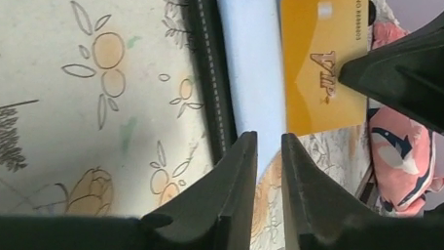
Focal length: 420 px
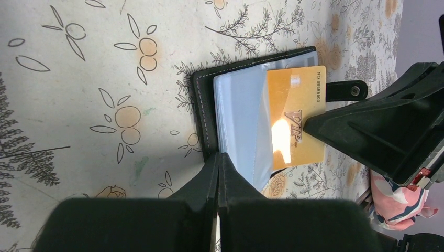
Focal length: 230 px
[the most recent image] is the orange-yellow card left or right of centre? right
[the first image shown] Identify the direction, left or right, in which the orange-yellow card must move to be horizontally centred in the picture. left
